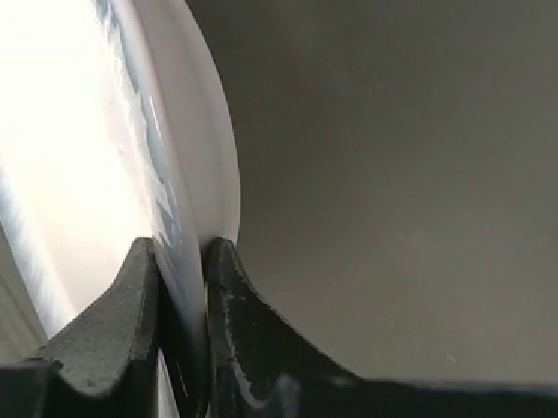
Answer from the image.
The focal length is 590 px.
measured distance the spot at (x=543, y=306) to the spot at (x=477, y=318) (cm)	2.1
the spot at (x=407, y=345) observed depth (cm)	22.8
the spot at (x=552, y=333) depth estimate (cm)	20.7
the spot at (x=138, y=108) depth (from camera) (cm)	10.7
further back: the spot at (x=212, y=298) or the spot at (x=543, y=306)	spot at (x=543, y=306)
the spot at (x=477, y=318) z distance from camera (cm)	21.5
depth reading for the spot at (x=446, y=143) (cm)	20.4
